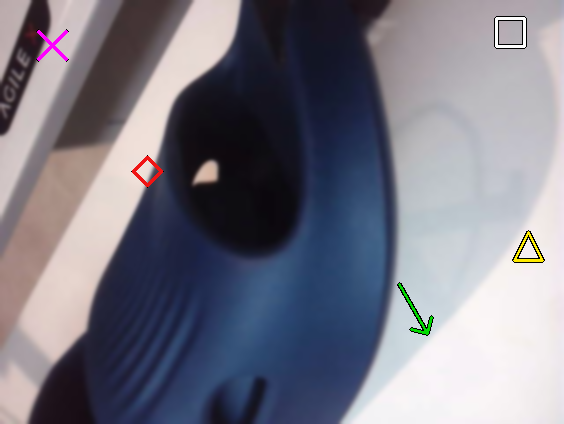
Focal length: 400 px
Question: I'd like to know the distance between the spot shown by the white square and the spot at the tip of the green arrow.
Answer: approximately 15.3 centimeters

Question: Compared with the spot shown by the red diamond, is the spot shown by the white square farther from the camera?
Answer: no

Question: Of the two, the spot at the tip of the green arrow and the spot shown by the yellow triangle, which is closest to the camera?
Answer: the spot shown by the yellow triangle

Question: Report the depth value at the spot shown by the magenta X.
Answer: approximately 29.8 centimeters

